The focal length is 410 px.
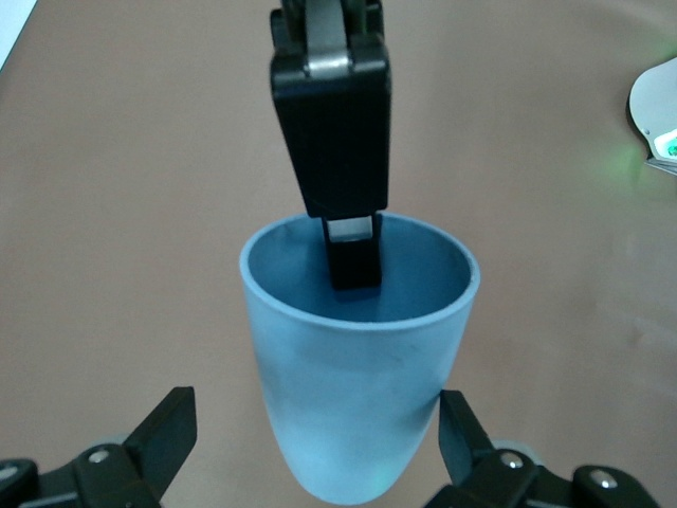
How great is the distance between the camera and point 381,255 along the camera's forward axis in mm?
206

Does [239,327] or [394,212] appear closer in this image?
[239,327]

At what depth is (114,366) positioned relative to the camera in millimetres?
559

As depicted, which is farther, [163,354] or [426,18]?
[426,18]

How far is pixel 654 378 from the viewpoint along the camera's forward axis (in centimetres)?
60.3

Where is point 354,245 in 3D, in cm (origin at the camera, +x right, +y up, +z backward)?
(0.6, 0.6, -19.1)

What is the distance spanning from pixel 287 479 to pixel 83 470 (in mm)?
519

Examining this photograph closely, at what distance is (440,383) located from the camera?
146mm

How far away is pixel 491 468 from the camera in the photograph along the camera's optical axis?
0.336 ft

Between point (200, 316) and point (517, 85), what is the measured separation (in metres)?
0.61

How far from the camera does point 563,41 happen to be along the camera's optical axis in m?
0.67

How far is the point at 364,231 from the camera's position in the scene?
0.611 ft

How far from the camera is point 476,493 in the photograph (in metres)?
0.09

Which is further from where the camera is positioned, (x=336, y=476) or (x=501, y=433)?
(x=501, y=433)

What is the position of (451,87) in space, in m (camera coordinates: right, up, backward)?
(0.173, 0.271, -0.646)

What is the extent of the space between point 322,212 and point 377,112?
50 millimetres

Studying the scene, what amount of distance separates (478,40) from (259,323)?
68.9 cm

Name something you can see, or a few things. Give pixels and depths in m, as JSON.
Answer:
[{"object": "light-blue cup", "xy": [360, 370], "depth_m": 0.128}]
